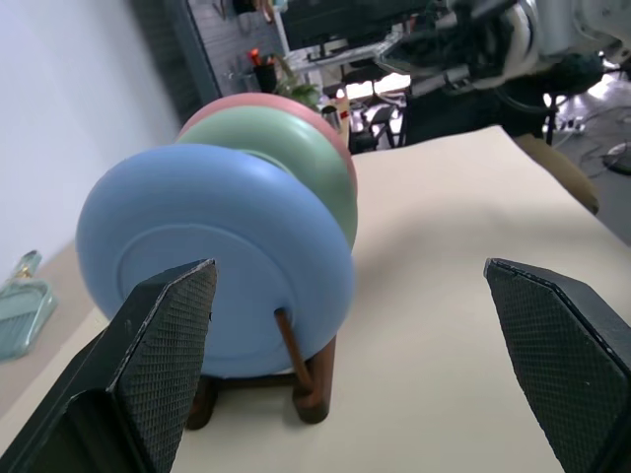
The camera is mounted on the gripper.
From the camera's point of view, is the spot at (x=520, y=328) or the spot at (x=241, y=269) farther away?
the spot at (x=241, y=269)
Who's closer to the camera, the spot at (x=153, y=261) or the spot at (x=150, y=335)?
the spot at (x=150, y=335)
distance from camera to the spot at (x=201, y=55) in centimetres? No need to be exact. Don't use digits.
ninety-three centimetres
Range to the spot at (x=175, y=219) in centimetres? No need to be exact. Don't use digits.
twenty centimetres
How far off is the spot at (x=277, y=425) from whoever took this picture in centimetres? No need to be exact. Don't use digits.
twenty-seven centimetres
